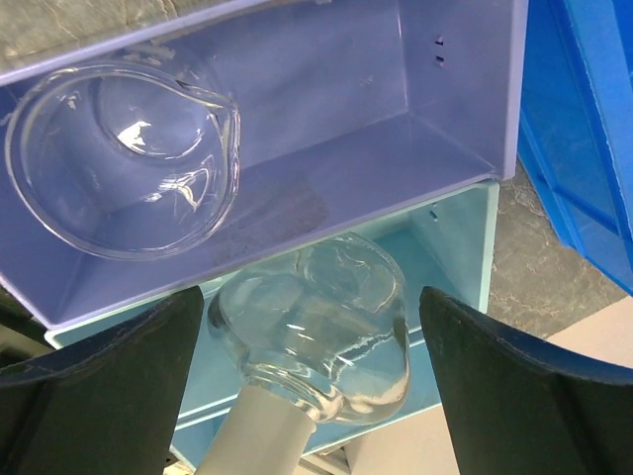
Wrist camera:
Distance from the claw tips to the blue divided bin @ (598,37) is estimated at 0.117m.
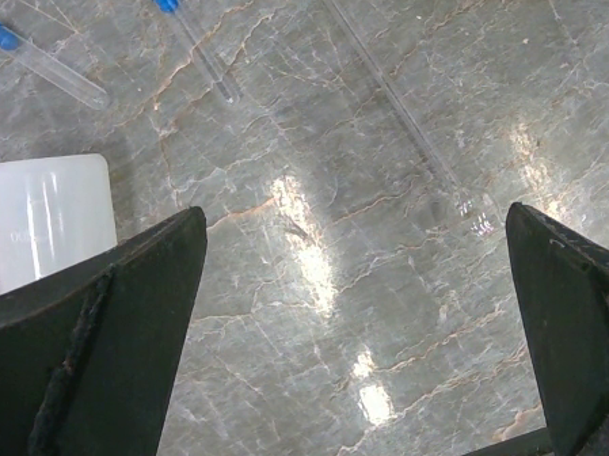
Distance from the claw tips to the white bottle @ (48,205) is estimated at 0.203m.
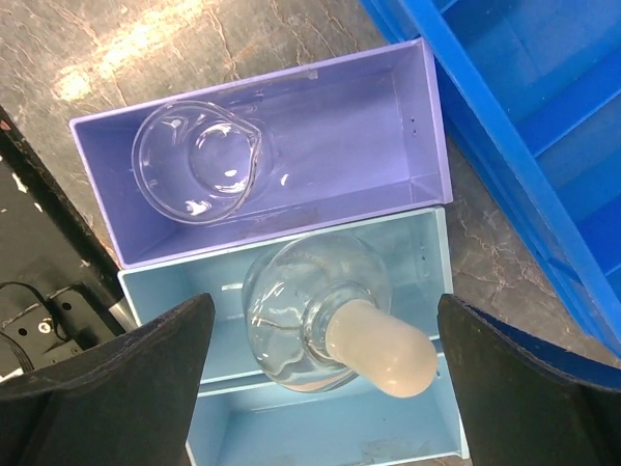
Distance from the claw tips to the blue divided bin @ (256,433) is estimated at 0.188m.
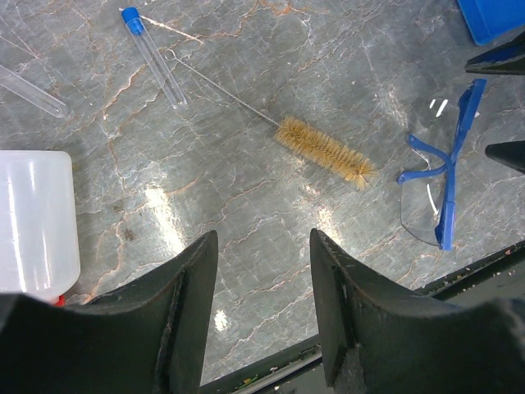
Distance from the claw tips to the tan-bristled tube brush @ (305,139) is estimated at 0.148m.
